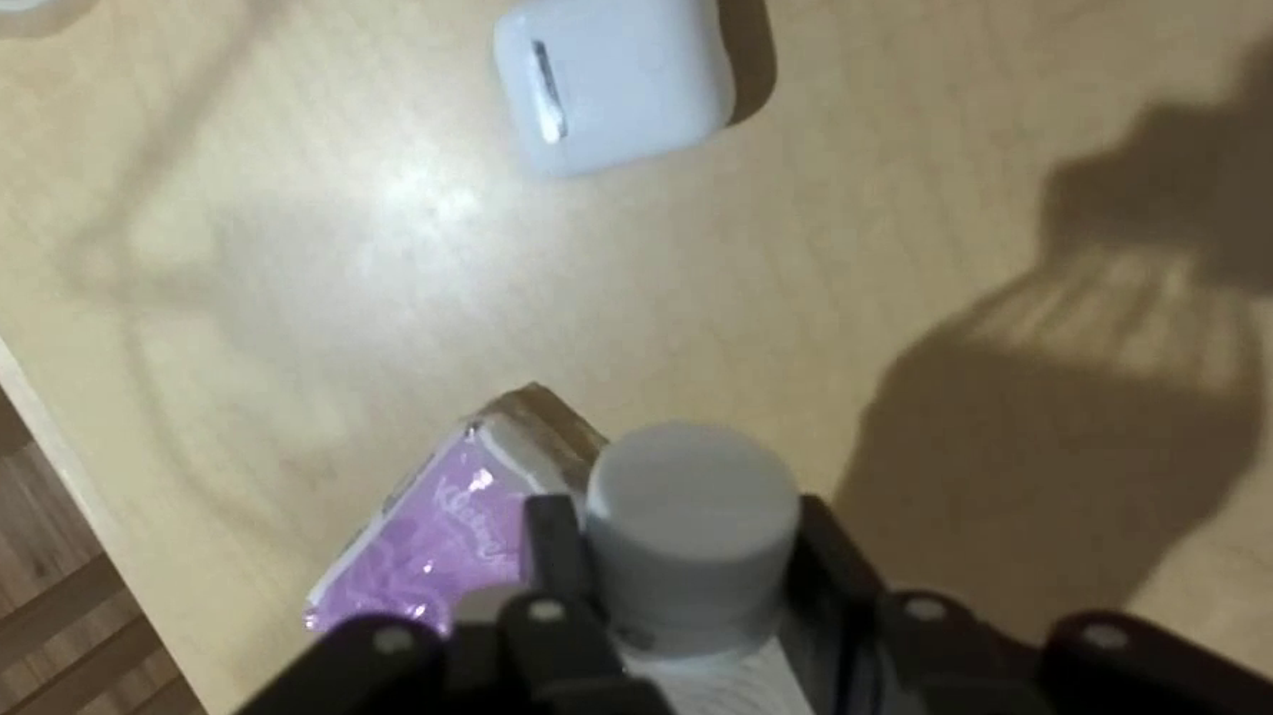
<question>To pick up the white cap at (691, 491), how wide is it across? Roughly is fine.</question>
<answer>0.03 meters.</answer>
<question>quick check: the small white case at (615, 69) or the white cap at (691, 491) closer to cam?
A. the white cap B. the small white case</question>
<answer>A</answer>
